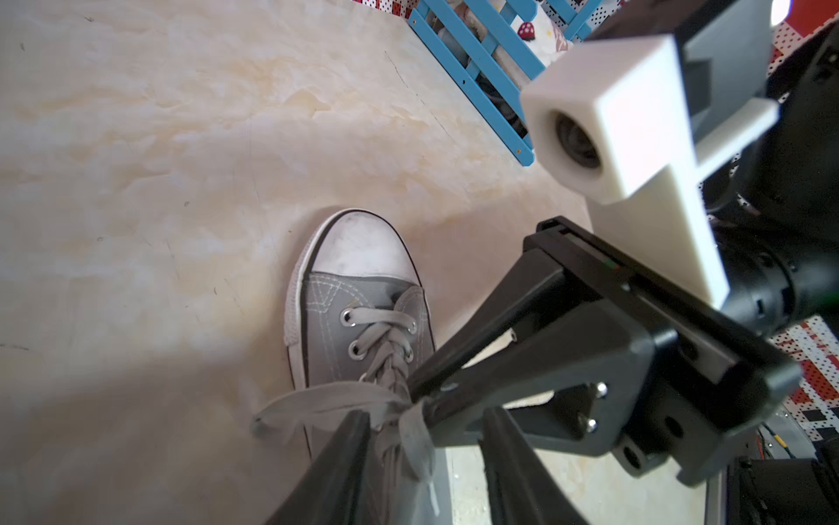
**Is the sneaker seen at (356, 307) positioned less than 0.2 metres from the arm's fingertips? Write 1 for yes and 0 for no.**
1

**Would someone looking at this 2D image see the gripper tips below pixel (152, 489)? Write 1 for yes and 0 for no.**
0

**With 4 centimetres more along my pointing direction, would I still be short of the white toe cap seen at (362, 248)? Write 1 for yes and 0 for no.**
1

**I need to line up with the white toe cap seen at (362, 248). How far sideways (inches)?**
left by 1.4

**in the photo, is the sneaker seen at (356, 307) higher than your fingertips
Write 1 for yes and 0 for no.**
1

